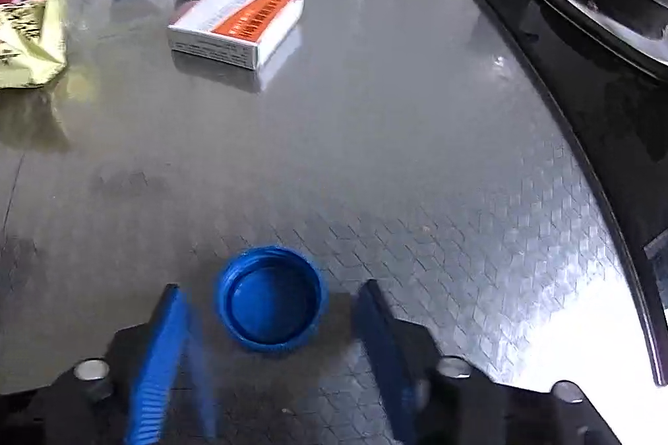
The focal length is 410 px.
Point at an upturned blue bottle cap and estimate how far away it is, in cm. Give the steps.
Pixel: (270, 299)
Edges: (215, 299), (327, 299)
Size in pixels = 327 − 215 = 112 px
Physical size ≈ 3.4 cm
Depth = focal length × physical size / size in pixels = 410 × 3.4 / 112 = 12.4 cm
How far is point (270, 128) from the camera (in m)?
0.167
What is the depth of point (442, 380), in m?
0.071
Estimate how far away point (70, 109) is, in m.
0.179
